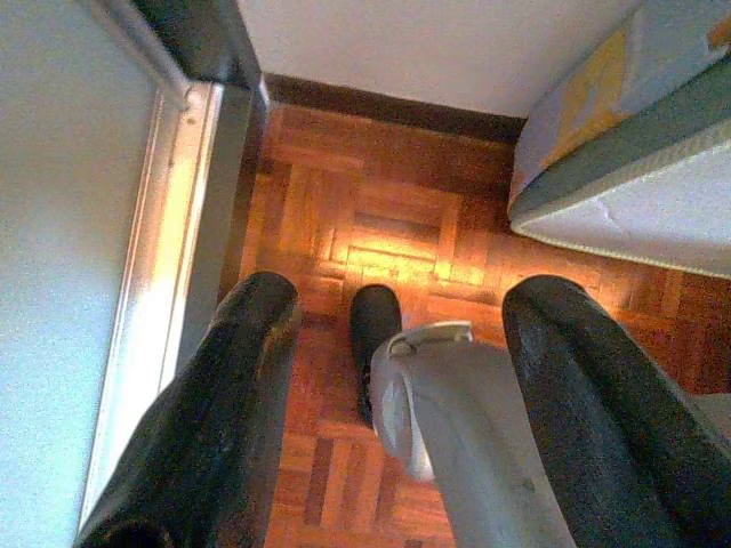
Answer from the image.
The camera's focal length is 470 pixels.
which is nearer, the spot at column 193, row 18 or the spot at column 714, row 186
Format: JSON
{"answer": "spot at column 714, row 186"}
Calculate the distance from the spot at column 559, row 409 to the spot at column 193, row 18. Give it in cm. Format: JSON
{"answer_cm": 45.8}
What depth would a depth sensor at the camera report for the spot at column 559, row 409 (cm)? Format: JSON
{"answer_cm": 7.8}
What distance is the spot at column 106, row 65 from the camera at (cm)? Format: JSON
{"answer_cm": 39.3}
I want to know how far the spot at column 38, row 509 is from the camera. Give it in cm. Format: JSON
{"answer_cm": 40.2}
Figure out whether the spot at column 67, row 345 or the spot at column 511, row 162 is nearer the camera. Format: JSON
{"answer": "spot at column 67, row 345"}
